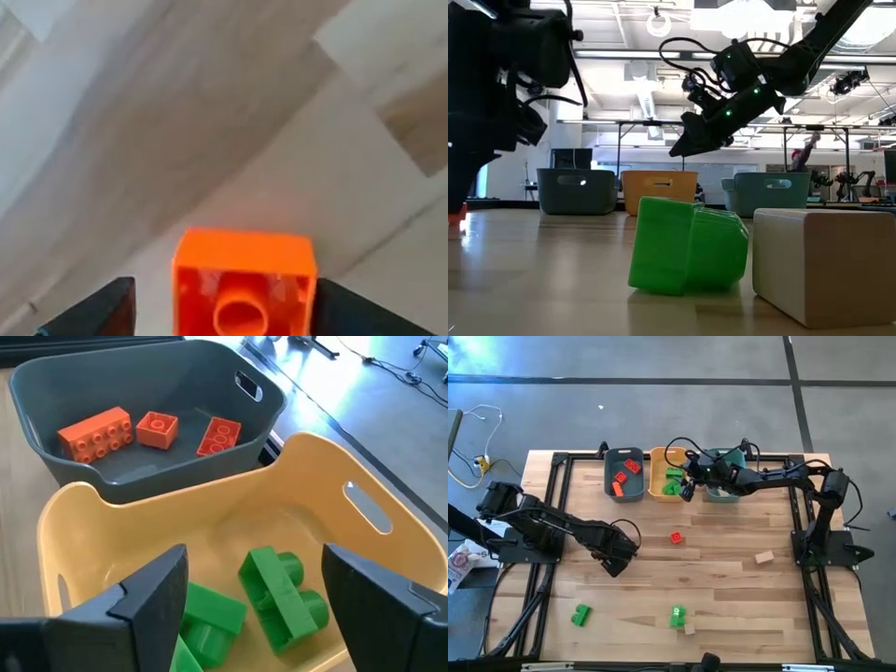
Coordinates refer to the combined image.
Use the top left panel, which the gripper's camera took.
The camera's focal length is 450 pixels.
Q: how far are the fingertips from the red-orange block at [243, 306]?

~0.4 centimetres

